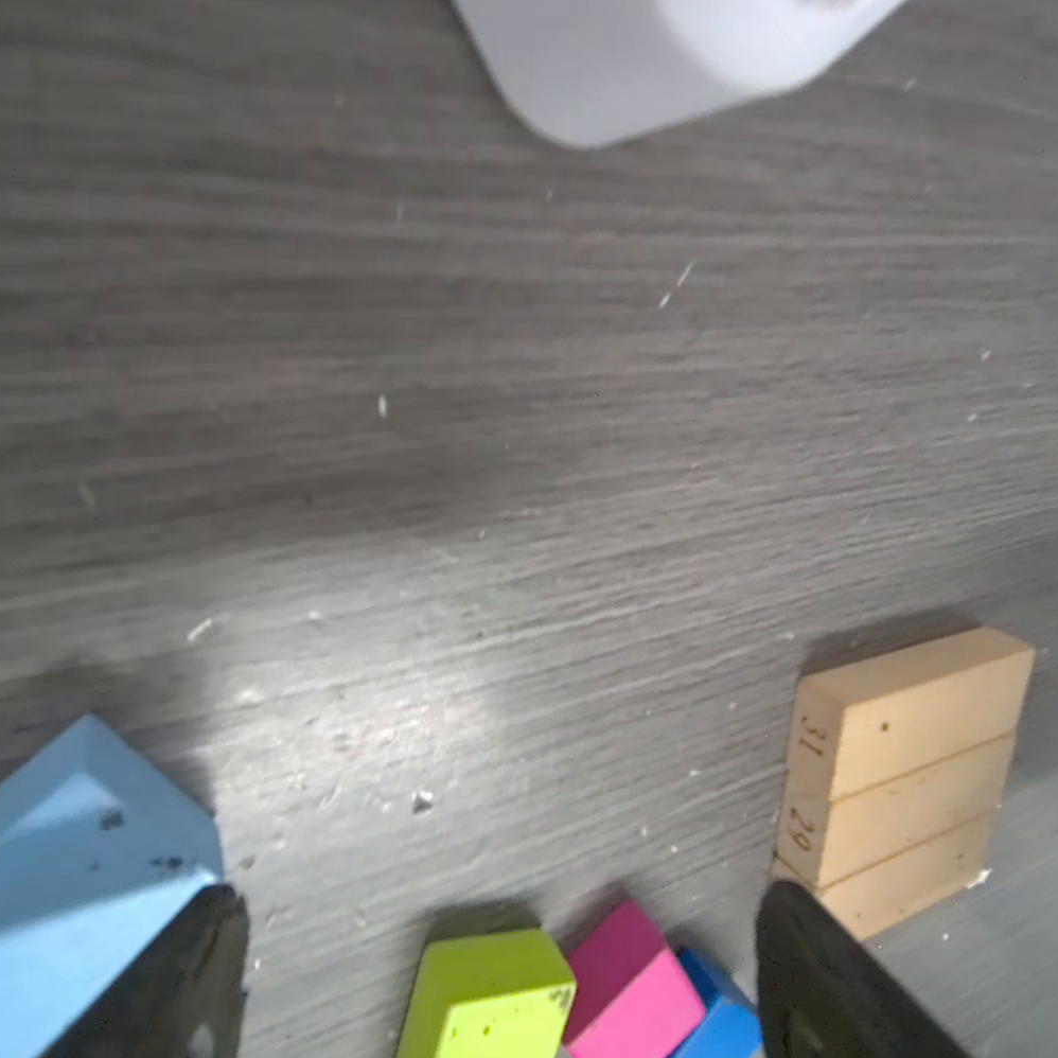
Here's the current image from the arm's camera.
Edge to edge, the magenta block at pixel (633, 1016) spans 3cm.
